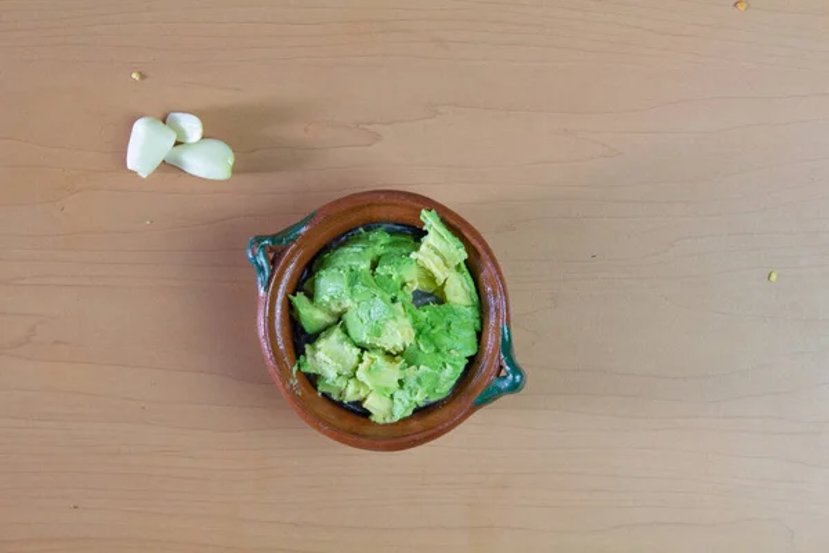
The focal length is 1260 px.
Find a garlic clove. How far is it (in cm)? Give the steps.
Position in the image: (203, 159)
Endpoints: (167, 155), (232, 162)
Span in the image = sqrt((232 - 167)^2 + (162 - 155)^2) = 65 px
Actual span ≈ 3.4 cm
Distance = focal length * actual span / span in the image = 1260 * 3.4 / 65 = 65.9 cm
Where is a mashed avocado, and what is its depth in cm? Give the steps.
Position in the image: (390, 318)
Endpoints: (343, 398), (442, 221)
Span in the image = sqrt((442 - 343)^2 + (398 - 221)^2) = 203 px
Actual span ≈ 9.8 cm
Distance = focal length * actual span / span in the image = 1260 * 9.8 / 203 = 60.8 cm
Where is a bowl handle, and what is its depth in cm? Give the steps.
Position in the image: (509, 376)
Endpoints: (492, 401), (509, 326)
Span in the image = sqrt((509 - 492)^2 + (401 - 326)^2) = 77 px
Actual span ≈ 3.7 cm
Distance = focal length * actual span / span in the image = 1260 * 3.7 / 77 = 60.5 cm
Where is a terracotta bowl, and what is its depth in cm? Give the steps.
Position in the image: (281, 338)
Endpoints: (253, 238), (491, 401)
Span in the image = sqrt((491 - 253)^2 + (401 - 238)^2) = 288 px
Actual span ≈ 14.0 cm
Distance = focal length * actual span / span in the image = 1260 * 14.0 / 288 = 61.2 cm
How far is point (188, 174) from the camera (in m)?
0.660
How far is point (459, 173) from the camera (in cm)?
67.3
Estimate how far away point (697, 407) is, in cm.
68.9
